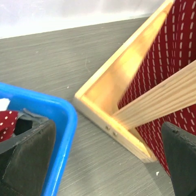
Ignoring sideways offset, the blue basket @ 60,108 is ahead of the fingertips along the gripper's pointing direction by 10.8 cm.
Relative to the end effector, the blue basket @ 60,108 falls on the left.
